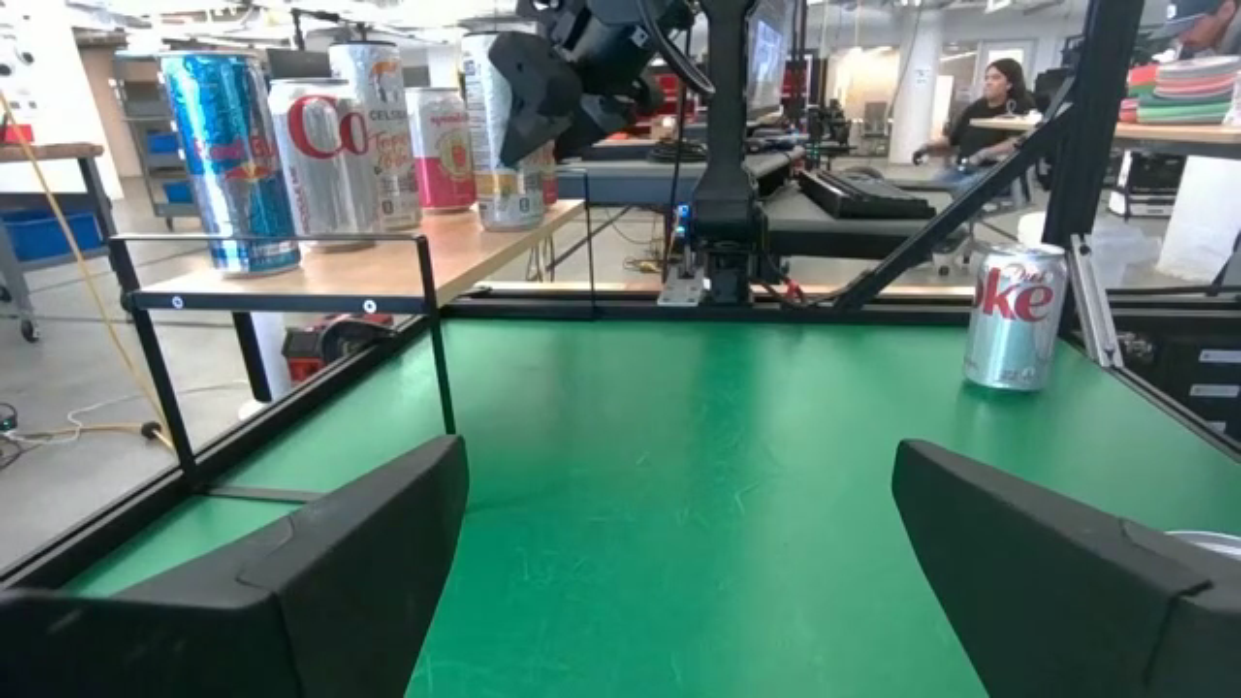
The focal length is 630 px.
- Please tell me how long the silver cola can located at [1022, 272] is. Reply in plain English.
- It's about 12.1 centimetres long.
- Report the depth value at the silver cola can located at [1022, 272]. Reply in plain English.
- 51.4 centimetres from the camera.
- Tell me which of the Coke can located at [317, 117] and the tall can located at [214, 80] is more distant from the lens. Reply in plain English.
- The Coke can is the more distant one.
